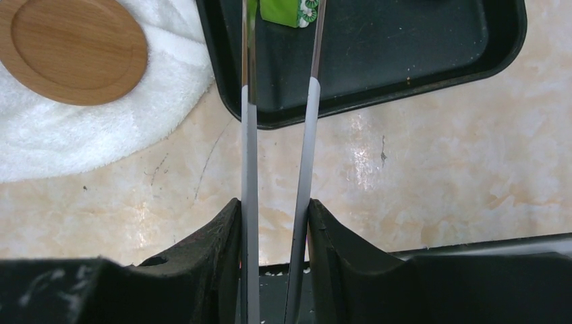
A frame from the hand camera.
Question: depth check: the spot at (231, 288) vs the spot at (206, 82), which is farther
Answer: spot at (206, 82)

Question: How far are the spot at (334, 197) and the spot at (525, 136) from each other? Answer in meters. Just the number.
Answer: 0.172

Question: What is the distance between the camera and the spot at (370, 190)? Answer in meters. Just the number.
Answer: 0.254

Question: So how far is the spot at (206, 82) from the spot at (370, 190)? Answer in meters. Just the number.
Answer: 0.166

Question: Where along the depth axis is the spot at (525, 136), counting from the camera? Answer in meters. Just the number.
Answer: 0.249

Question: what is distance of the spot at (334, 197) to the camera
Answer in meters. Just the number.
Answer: 0.255

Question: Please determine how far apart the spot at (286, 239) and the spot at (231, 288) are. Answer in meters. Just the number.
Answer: 0.160

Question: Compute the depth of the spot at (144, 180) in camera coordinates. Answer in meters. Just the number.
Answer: 0.255

